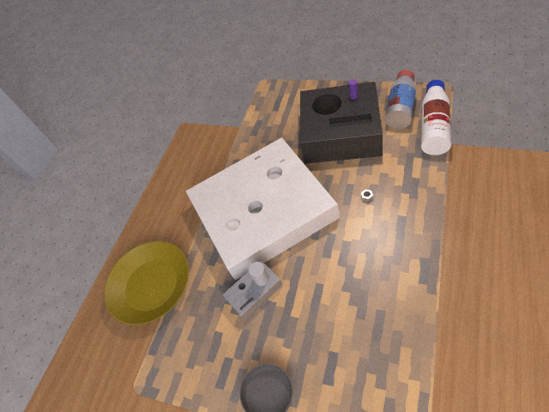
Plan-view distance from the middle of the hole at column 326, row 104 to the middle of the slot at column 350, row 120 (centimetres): 5.7 cm
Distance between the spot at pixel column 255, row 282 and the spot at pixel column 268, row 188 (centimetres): 15.1 cm
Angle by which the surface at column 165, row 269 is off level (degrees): 0°
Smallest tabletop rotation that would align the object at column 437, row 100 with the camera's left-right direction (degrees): 79°
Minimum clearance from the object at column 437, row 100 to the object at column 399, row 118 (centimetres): 1.3 cm
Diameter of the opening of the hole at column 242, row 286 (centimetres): 1.0 cm
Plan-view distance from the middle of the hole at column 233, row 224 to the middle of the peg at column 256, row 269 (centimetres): 9.4 cm
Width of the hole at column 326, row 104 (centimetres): 5.0 cm
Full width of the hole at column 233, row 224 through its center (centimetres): 2.2 cm
